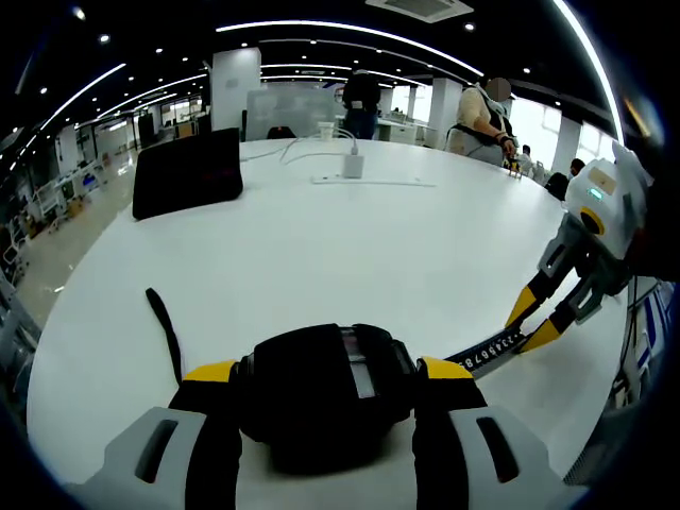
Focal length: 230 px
As for pixel (190, 327) and pixel (478, 243), the farther away is pixel (478, 243).
Of pixel (453, 257) and pixel (216, 339), the one sitting further away is pixel (453, 257).
The scene depth at pixel (440, 133) is 462.2cm.
From the viewpoint, pixel (361, 259) is farther than pixel (489, 354) by approximately 12.2cm.
Pixel (478, 243) and pixel (453, 257) sit about 8.8cm from each other.
The 3D distance between pixel (216, 339) and pixel (489, 354) comes to 23.5cm.
The estimated distance from pixel (190, 327) to pixel (361, 259) is 20.1cm.
